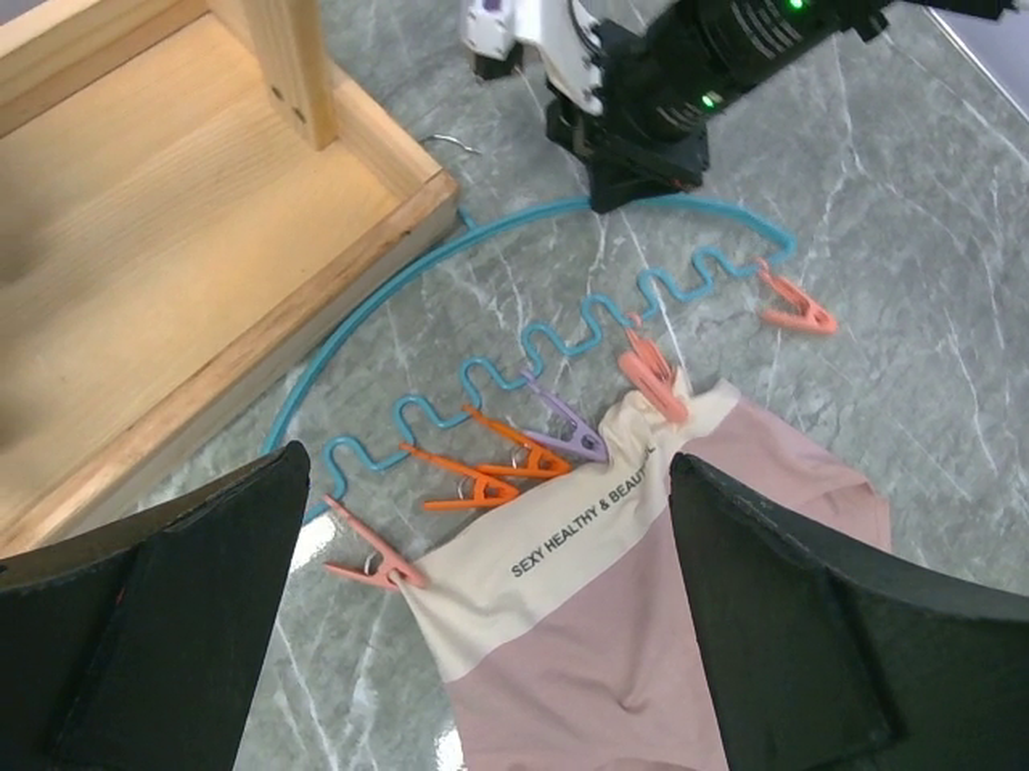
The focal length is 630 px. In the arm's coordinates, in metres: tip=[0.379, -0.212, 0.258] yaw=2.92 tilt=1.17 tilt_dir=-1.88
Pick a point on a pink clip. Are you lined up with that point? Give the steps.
Pink clip: at (640, 365)
Going straight down, the gripper lands at: (428, 527)
Offset right in the image ≈ 0.136 m
Offset up in the image ≈ 0.109 m
Image right, in the arm's axes = (cos(yaw), sin(yaw)) = (cos(2.92), sin(2.92)) = (-0.976, 0.220)
Image up, in the arm's axes = (-sin(yaw), cos(yaw)) = (-0.220, -0.976)
Move = offset right × image right + offset up × image up = 0.136 × (-0.976, 0.220) + 0.109 × (-0.220, -0.976) = (-0.157, -0.076) m
Target = tip + move = (0.379, -0.212) + (-0.157, -0.076) = (0.222, -0.288) m
Length of the move = √((-0.157)² + (-0.076)²) = 0.174 m
Lined up (within 0.02 m)? 0.174 ≥ 0.02, so no
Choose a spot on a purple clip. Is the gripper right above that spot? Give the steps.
Purple clip: at (587, 442)
Going straight down, the gripper lands at: (428, 527)
Offset right in the image ≈ 0.099 m
Offset up in the image ≈ 0.055 m
Image right, in the arm's axes = (cos(yaw), sin(yaw)) = (cos(2.92), sin(2.92)) = (-0.976, 0.220)
Image up, in the arm's axes = (-sin(yaw), cos(yaw)) = (-0.220, -0.976)
Move = offset right × image right + offset up × image up = 0.099 × (-0.976, 0.220) + 0.055 × (-0.220, -0.976) = (-0.109, -0.032) m
Target = tip + move = (0.379, -0.212) + (-0.109, -0.032) = (0.270, -0.244) m
Length of the move = √((-0.109)² + (-0.032)²) = 0.114 m
Lined up (within 0.02 m)? 0.114 ≥ 0.02, so no
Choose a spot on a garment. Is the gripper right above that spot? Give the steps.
Garment: at (552, 611)
Going straight down, the gripper lands at: (428, 527)
Offset right in the image ≈ 0.077 m
Offset up in the image ≈ -0.048 m
Image right, in the arm's axes = (cos(yaw), sin(yaw)) = (cos(2.92), sin(2.92)) = (-0.976, 0.220)
Image up, in the arm's axes = (-sin(yaw), cos(yaw)) = (-0.220, -0.976)
Move = offset right × image right + offset up × image up = 0.077 × (-0.976, 0.220) + (-0.048) × (-0.220, -0.976) = (-0.065, 0.064) m
Target = tip + move = (0.379, -0.212) + (-0.065, 0.064) = (0.314, -0.148) m
Length of the move = √((-0.065)² + 0.064²) = 0.091 m
Lined up (within 0.02 m)? 0.091 ≥ 0.02, so no
